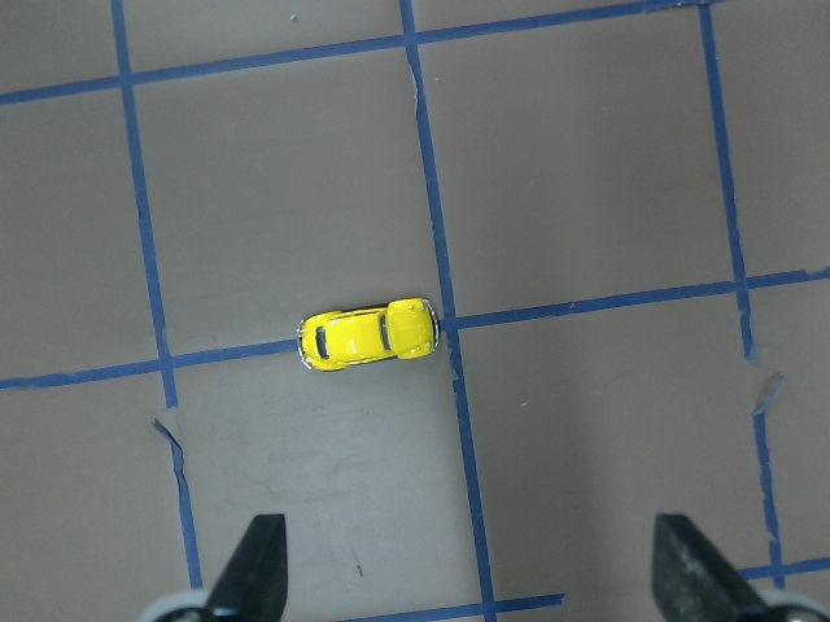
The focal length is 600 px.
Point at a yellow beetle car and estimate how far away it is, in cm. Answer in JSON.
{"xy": [335, 340], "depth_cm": 46.2}
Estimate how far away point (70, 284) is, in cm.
50.1
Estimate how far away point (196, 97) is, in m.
0.497
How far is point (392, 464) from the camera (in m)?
0.500
